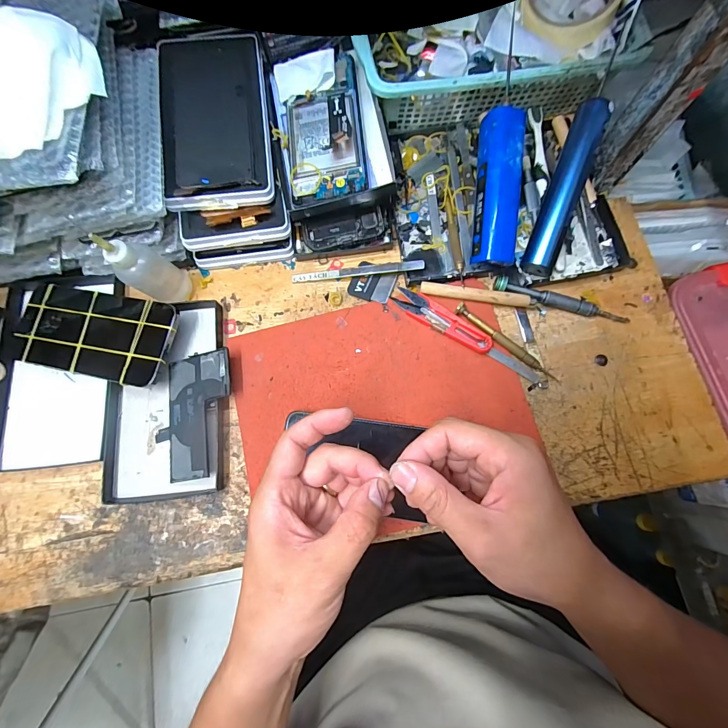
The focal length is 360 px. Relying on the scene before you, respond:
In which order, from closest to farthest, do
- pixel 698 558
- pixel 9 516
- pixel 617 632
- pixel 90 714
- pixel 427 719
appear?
pixel 617 632 → pixel 427 719 → pixel 9 516 → pixel 698 558 → pixel 90 714

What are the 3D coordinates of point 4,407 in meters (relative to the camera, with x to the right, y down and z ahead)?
(-0.324, 0.039, 0.325)

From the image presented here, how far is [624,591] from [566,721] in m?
0.12

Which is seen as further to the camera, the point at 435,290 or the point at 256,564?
the point at 435,290

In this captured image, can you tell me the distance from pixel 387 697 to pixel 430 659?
4.5cm

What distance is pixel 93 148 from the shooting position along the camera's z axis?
0.27 meters

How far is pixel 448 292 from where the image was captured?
33.9cm

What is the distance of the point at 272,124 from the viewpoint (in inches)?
13.59

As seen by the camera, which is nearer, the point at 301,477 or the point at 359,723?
the point at 301,477

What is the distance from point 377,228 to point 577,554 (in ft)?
0.98

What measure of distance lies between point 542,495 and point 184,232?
0.35m

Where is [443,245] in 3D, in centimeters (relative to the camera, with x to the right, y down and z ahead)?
(7.9, -11.8, 36.0)

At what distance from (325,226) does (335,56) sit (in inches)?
6.28

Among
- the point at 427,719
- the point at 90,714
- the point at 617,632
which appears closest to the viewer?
the point at 617,632

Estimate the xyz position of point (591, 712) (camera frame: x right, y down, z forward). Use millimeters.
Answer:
(156, 240, 248)

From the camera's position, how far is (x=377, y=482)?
0.23m

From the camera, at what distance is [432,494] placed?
20.9cm

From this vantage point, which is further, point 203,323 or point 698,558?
point 698,558

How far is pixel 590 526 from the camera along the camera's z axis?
78.0 centimetres

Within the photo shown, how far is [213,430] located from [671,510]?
54.3 cm

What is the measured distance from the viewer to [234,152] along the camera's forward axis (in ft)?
1.11

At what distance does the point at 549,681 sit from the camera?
278 mm

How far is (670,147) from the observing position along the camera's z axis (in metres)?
0.49
